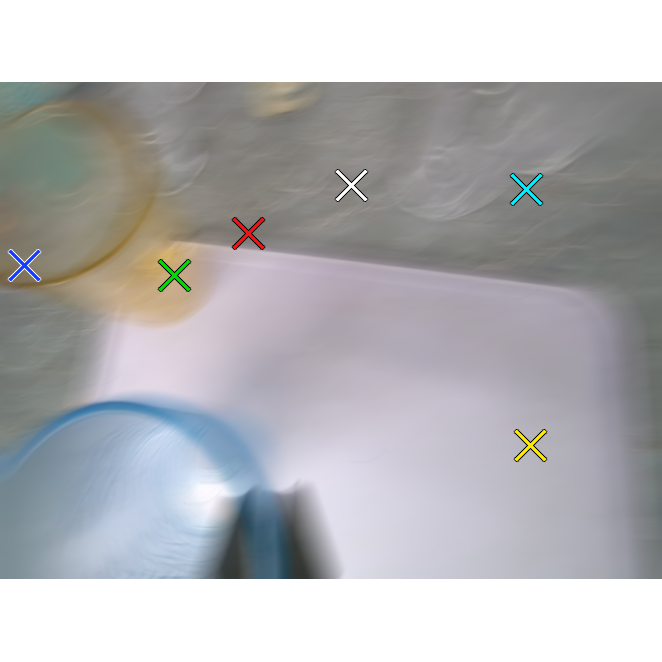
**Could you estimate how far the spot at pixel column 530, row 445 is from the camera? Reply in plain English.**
The spot at pixel column 530, row 445 is at a depth of 27.5 cm.

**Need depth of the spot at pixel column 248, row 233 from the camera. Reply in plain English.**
Measured from the camera, the spot at pixel column 248, row 233 is 27.9 cm away.

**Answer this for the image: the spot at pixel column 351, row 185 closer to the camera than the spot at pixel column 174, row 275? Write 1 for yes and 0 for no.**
0

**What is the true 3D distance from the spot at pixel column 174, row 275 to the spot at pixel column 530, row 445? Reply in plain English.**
In the real scene, the spot at pixel column 174, row 275 and the spot at pixel column 530, row 445 are separated by 26.3 cm, point to point.

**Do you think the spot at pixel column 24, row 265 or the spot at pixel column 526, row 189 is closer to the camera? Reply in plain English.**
Of the spot at pixel column 24, row 265 and the spot at pixel column 526, row 189, the lower depth value goes to the spot at pixel column 24, row 265.

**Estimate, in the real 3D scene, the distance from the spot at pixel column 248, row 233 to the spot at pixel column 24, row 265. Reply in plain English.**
The spot at pixel column 248, row 233 and the spot at pixel column 24, row 265 sit about 17.5 cm from each other.

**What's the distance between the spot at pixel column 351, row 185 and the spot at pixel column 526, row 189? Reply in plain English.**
The straight-line distance between the spot at pixel column 351, row 185 and the spot at pixel column 526, row 189 is 14.1 cm.

